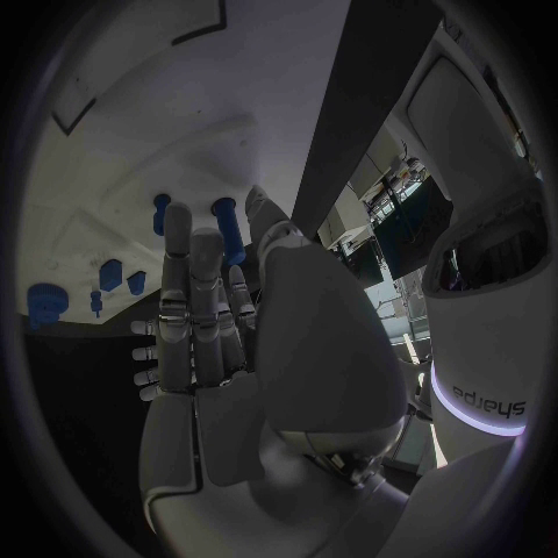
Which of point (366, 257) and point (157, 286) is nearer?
point (157, 286)

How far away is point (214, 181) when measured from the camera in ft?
0.333

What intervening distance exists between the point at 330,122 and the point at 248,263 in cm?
24.9

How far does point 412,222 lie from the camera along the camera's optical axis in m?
0.719

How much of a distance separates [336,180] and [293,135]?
0.362 ft

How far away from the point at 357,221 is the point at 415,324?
10.909ft

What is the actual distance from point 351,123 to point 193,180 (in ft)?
0.457

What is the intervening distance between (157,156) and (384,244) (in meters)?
1.256

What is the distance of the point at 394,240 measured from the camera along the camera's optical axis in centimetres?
88.1

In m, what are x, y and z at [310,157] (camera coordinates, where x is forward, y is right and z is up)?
(0.131, 0.033, 0.090)

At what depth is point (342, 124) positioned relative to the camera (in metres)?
0.106

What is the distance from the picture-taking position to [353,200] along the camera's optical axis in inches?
58.61

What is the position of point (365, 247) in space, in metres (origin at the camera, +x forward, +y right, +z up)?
(1.467, 0.927, 0.246)

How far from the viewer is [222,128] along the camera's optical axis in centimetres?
7.3

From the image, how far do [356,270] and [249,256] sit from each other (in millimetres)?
1596

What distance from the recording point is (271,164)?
118mm

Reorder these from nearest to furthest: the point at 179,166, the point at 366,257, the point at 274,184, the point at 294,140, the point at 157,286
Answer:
the point at 179,166 < the point at 294,140 < the point at 274,184 < the point at 157,286 < the point at 366,257

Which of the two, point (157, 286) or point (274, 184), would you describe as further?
point (157, 286)

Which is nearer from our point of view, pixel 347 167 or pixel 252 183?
pixel 252 183

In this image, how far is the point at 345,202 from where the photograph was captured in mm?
1413

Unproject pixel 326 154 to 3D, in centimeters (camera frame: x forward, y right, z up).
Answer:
(13.4, 5.0, 9.8)

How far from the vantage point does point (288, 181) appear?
150 millimetres

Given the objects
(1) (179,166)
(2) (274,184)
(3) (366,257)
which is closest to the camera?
(1) (179,166)
